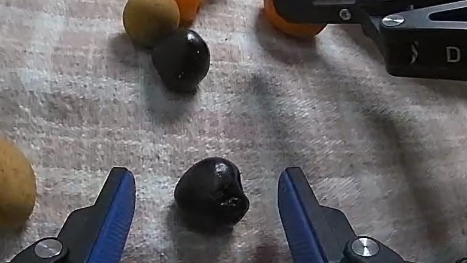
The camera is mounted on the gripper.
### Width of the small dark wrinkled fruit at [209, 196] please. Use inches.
It measures about 0.9 inches.

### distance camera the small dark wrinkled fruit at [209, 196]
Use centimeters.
Maybe 11.7 centimeters.

